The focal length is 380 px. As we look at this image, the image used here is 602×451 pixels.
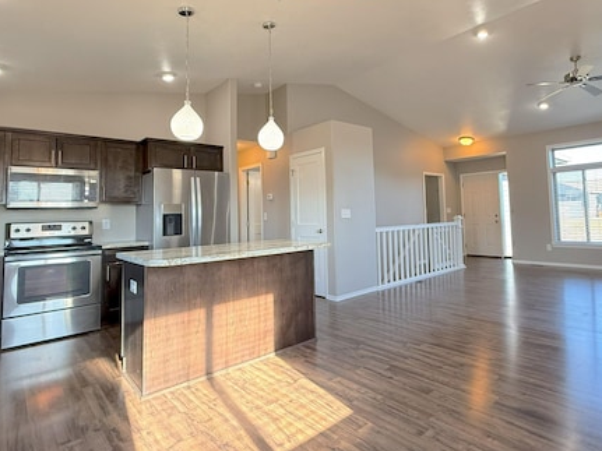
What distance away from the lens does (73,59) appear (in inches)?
155

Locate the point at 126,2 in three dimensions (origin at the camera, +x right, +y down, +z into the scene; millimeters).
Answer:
(-1314, -1728, 2966)

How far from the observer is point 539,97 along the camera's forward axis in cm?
550

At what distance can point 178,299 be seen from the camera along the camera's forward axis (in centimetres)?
298

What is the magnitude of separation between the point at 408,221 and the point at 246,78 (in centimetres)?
429

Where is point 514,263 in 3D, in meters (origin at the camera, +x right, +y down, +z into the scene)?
(4.51, 0.78, 7.49)

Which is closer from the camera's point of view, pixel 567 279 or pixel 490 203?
pixel 567 279

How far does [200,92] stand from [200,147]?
103cm

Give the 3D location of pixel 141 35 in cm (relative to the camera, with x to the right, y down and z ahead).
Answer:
(-143, -176, 355)

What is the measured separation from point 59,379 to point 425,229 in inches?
213

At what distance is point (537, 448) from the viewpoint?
1.87 metres

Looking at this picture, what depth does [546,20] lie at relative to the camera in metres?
3.70

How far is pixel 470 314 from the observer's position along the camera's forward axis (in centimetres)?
418

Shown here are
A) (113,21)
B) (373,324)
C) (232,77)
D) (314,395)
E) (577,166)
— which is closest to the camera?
(314,395)

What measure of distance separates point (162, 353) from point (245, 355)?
26.1 inches

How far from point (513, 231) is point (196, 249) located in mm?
6792

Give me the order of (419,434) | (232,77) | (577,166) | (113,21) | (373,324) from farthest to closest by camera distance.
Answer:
(577,166)
(232,77)
(373,324)
(113,21)
(419,434)

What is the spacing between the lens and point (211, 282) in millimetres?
3126

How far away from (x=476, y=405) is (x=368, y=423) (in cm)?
70

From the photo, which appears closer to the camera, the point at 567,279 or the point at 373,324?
the point at 373,324

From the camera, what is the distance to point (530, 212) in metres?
7.25

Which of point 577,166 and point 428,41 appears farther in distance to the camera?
point 577,166

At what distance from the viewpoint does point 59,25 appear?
326cm
